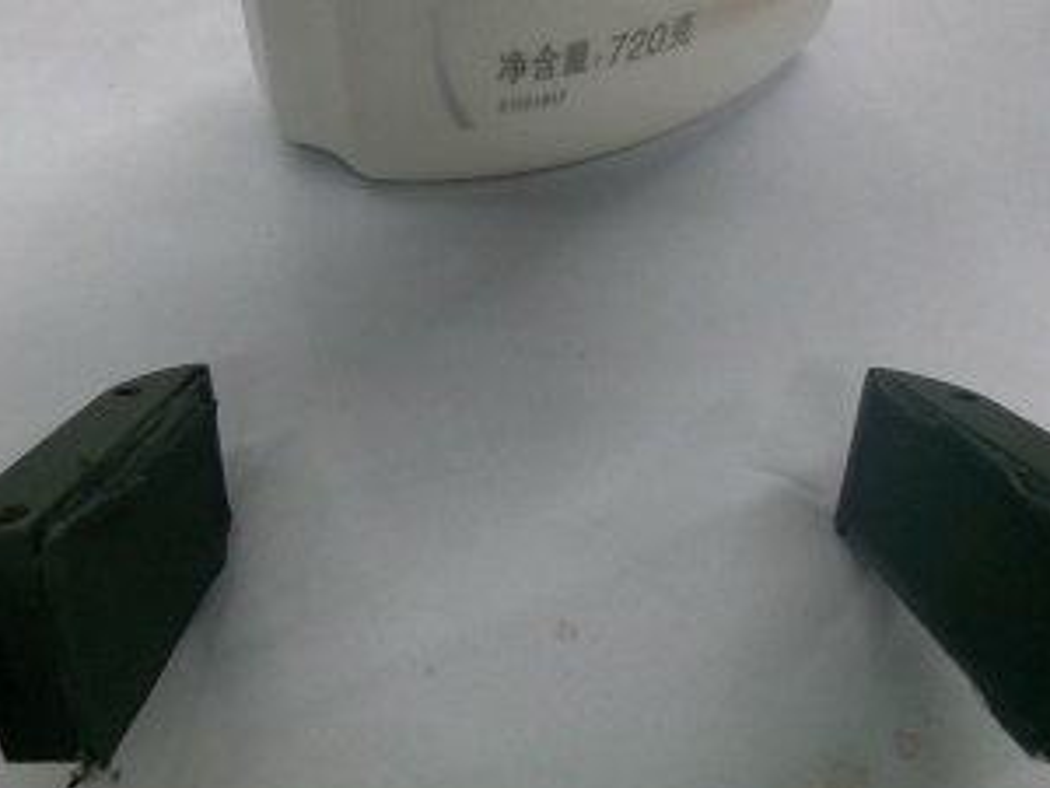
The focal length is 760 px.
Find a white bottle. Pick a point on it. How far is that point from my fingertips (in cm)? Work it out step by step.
Where the fingertips would meet: at (554, 434), depth: about 11.2 cm
White bottle: at (439, 89), depth: about 10.4 cm
Forward = object depth - fingertip depth = 10.4 - 11.2 = -0.8 cm
Right of the fingertips: about -1.6 cm
Down from the fingertips: about -4.8 cm
Total distance = sqrt(forward^2 + right^2 + down^2) = sqrt((-0.8)^2 + (-1.6)^2 + (-4.8)^2) = 5.1 cm
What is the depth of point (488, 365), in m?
0.112
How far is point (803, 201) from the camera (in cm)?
12.5
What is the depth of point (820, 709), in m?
0.093
